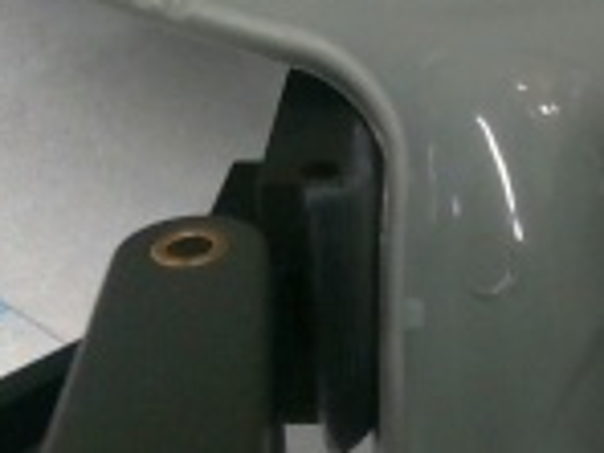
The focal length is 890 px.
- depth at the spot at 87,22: 12.0 cm
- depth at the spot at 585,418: 8.2 cm
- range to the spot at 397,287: 8.8 cm
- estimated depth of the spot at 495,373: 8.5 cm
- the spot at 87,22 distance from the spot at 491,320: 6.8 cm
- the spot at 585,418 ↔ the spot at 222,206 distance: 4.2 cm
